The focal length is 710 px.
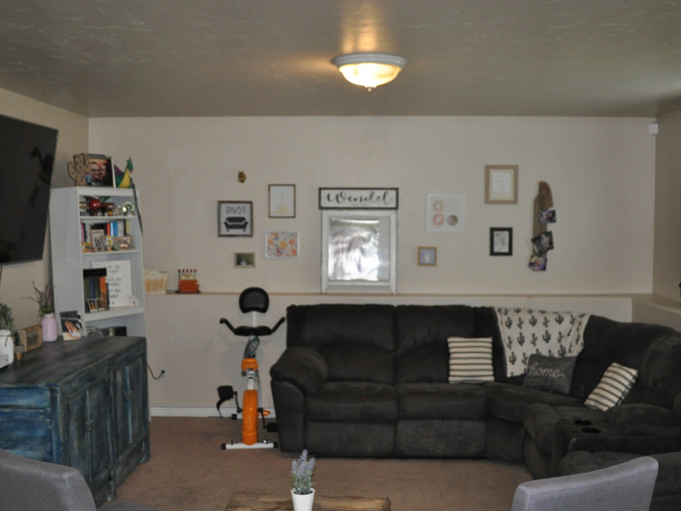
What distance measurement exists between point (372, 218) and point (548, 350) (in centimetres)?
188

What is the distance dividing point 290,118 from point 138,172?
1.44 m

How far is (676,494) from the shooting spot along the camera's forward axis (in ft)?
9.85

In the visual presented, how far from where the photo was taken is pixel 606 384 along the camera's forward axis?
4.69 m

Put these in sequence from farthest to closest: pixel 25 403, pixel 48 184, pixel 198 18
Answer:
pixel 48 184, pixel 25 403, pixel 198 18

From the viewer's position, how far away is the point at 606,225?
625cm

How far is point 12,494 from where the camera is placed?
2408 mm

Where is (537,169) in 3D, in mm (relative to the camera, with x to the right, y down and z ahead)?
(1732, -757, 6190)

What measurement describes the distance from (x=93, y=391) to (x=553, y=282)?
157 inches

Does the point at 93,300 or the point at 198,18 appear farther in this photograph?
the point at 93,300

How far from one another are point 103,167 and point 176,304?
52.9 inches

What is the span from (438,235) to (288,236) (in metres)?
1.32

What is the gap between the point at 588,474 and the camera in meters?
2.28

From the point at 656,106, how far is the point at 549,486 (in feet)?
13.8

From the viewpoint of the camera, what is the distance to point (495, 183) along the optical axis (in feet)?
20.3

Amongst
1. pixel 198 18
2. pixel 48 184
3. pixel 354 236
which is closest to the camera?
pixel 198 18

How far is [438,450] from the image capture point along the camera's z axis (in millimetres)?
5003

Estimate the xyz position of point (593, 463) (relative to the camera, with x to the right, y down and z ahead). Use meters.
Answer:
(1.26, 1.03, 3.52)

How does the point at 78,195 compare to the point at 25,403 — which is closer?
the point at 25,403

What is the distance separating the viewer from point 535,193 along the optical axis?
20.4 feet

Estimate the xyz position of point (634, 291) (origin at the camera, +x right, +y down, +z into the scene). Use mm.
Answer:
(2616, 323, 6270)

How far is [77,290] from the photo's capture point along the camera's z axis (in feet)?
17.2

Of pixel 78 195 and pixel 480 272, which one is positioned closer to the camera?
pixel 78 195
